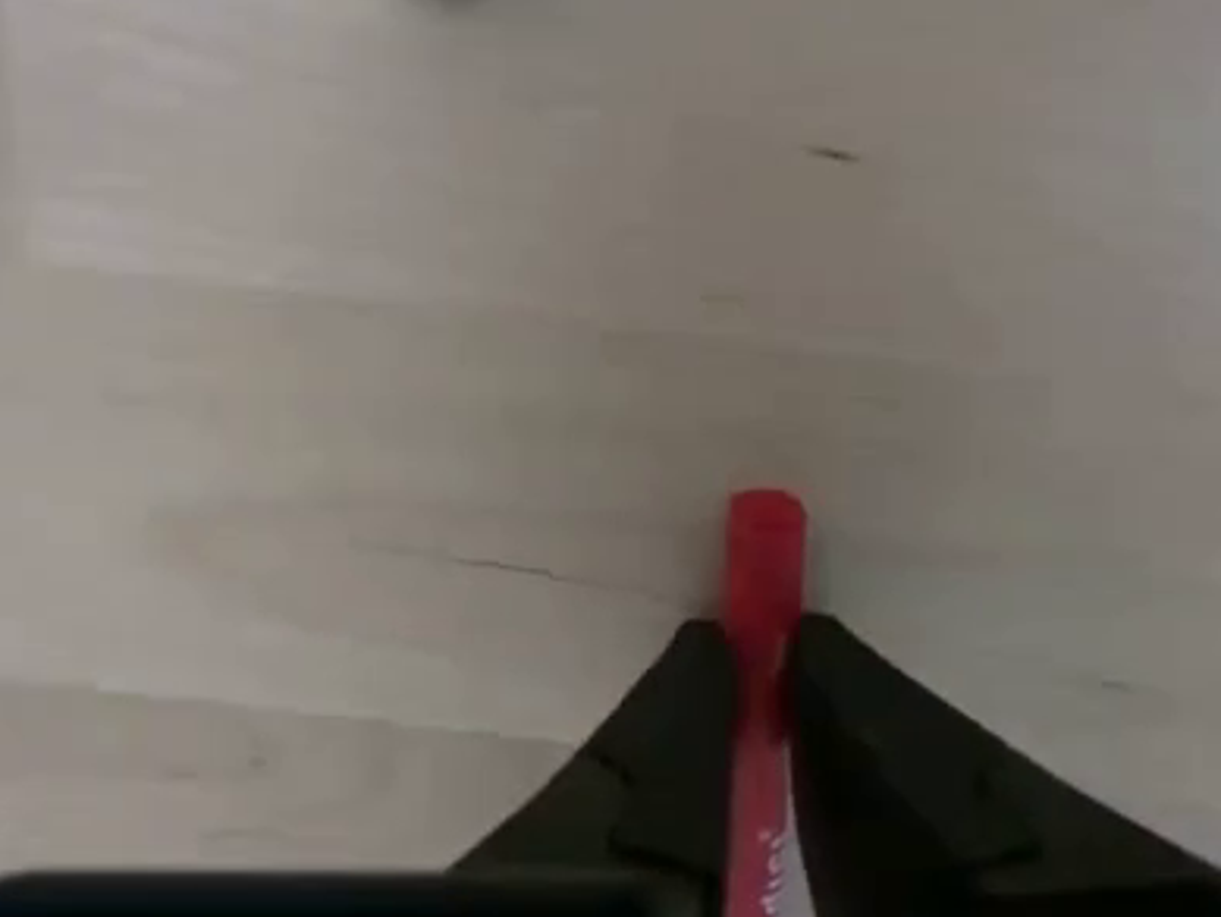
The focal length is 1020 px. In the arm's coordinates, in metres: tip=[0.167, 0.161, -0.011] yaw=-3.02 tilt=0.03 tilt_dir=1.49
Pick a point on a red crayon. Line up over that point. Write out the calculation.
Red crayon: pixel (761, 588)
Going straight down, the gripper lands at: (753, 656)
Gap right in the image ≈ 0.000 m
Gap up in the image ≈ 0.010 m
Image right, in the arm's axes = (cos(yaw), sin(yaw)) = (cos(-3.02), sin(-3.02)) = (-0.993, -0.121)
Image up, in the arm's axes = (-sin(yaw), cos(yaw)) = (0.121, -0.993)
Move = gap right × image right + gap up × image up = 0.000 × (-0.993, -0.121) + 0.010 × (0.121, -0.993) = (0.001, -0.010) m
New position = tip + move = (0.167, 0.161) + (0.001, -0.010) = (0.168, 0.151) m
Distance to move = √(0.001² + (-0.010)²) = 0.010 m
Lined up already (within 0.02 m)? 0.010 < 0.02, so yes
